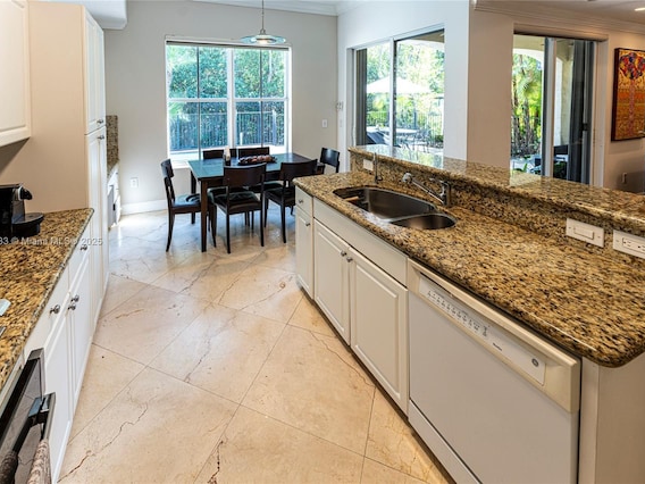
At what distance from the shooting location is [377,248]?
2.09 metres

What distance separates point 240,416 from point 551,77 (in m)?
5.57

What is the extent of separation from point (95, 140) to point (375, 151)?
1967mm

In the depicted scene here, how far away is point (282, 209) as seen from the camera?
4896 mm

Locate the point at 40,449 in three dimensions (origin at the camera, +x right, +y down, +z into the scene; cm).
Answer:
(-73, 53, 115)

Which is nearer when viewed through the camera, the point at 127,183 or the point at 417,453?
the point at 417,453

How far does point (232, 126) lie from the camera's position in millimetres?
6755

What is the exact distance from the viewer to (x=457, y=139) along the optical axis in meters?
5.07

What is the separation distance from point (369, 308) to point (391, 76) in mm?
4805

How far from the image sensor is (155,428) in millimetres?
2035

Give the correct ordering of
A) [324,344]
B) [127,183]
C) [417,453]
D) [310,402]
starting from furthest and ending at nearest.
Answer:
1. [127,183]
2. [324,344]
3. [310,402]
4. [417,453]

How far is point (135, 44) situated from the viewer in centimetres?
580

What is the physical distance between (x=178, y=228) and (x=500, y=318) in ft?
15.3

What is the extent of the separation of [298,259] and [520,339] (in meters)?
2.40

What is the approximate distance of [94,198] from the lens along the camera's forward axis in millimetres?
2883

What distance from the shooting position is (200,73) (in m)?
6.41

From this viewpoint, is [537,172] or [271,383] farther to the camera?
[537,172]

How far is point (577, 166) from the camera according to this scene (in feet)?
20.6

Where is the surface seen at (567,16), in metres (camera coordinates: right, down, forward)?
(2.94, -2.71, 5.40)

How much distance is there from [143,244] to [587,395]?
14.8 ft

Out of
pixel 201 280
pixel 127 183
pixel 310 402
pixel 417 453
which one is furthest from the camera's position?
pixel 127 183

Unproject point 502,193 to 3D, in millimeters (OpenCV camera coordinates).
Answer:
(837, -224, 2088)

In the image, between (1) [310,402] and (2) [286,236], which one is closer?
(1) [310,402]
